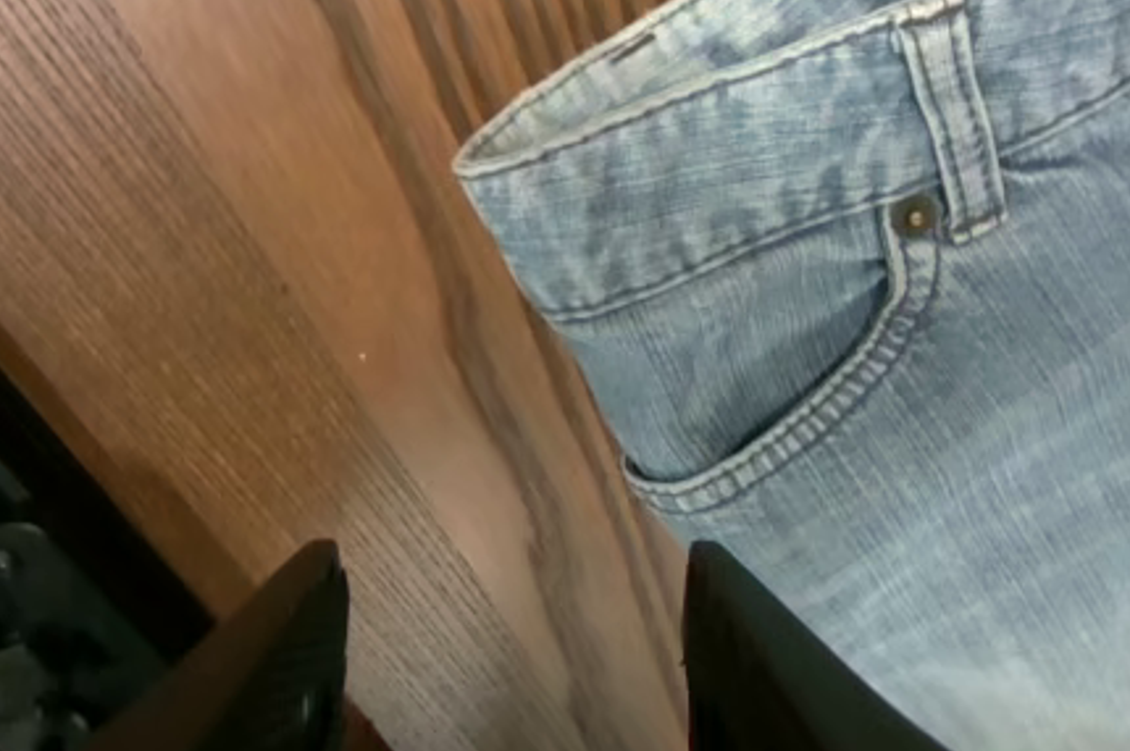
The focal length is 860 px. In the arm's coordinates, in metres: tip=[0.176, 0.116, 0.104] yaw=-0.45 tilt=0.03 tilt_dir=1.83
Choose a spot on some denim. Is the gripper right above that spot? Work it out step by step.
Denim: at (997, 416)
Spot straight below the gripper: (528, 250)
Gap right in the image ≈ 0.119 m
Gap up in the image ≈ -0.049 m
Image right, in the arm's axes = (cos(yaw), sin(yaw)) = (cos(-0.45), sin(-0.45)) = (0.900, -0.435)
Image up, in the arm's axes = (-sin(yaw), cos(yaw)) = (0.435, 0.900)
Move = gap right * image right + gap up * image up = 0.119 * (0.900, -0.435) + (-0.049) * (0.435, 0.900) = (0.086, -0.096) m
Target = tip + move = (0.176, 0.116) + (0.086, -0.096) = (0.262, 0.020) m
Distance to move = sqrt(0.086^2 + (-0.096)^2) = 0.129 m
Lined up (within 0.02 m)? 0.129 >= 0.02, so no
